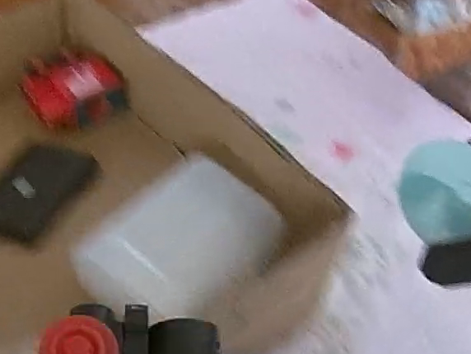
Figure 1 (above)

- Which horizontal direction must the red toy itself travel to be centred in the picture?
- right
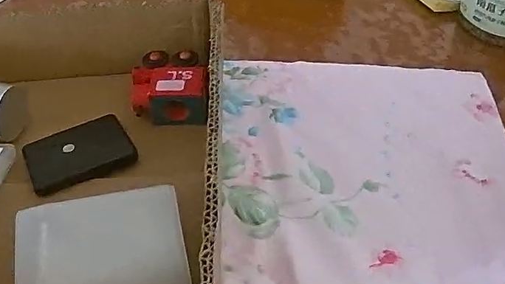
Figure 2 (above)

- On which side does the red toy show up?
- left
